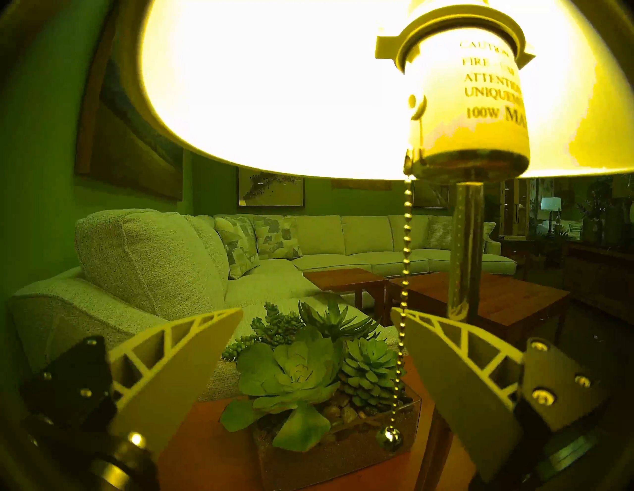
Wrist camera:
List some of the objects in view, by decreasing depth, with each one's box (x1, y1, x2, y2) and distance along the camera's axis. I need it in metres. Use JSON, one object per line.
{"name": "table lamp", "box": [541, 197, 561, 235], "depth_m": 4.123}
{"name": "framed wall painting", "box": [412, 180, 450, 209], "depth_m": 3.431}
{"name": "patterned throw pillow", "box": [424, 216, 453, 250], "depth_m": 3.040}
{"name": "patterned throw pillow", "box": [483, 222, 496, 253], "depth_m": 2.745}
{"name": "framed wall painting", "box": [237, 167, 305, 207], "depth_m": 2.655}
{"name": "patterned throw pillow", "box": [253, 216, 302, 259], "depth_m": 2.229}
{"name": "patterned throw pillow", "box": [215, 217, 259, 279], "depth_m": 1.684}
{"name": "wooden coffee table", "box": [304, 268, 389, 326], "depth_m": 1.165}
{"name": "wooden coffee table", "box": [385, 273, 570, 351], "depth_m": 1.146}
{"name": "framed wall painting", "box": [75, 7, 184, 200], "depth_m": 0.729}
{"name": "beige sectional sofa", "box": [9, 210, 515, 400], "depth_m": 0.443}
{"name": "wooden coffee table", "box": [158, 356, 476, 491], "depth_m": 0.267}
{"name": "succulent planter", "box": [252, 385, 421, 491], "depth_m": 0.246}

